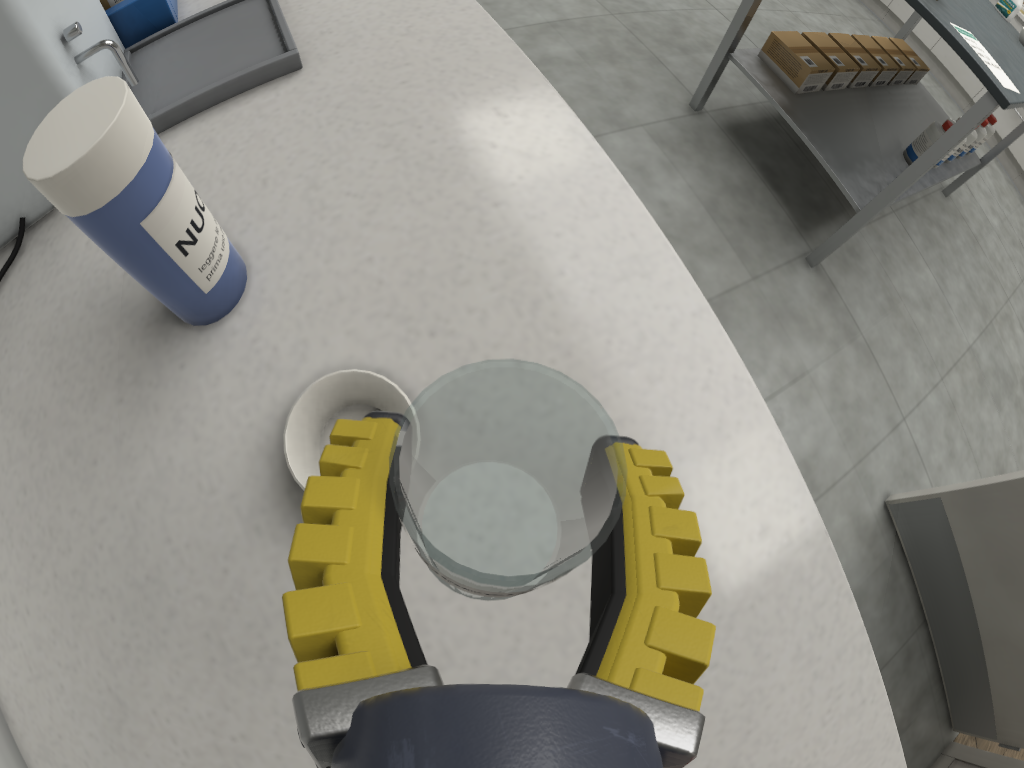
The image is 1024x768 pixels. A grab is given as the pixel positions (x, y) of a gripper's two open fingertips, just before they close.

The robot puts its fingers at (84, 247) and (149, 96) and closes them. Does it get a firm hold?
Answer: Yes

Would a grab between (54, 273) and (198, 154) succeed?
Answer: No

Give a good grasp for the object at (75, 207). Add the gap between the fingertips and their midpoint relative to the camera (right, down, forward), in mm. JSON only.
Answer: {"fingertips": [[45, 230], [168, 109]], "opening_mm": 80, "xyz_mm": [-185, -99, 160]}

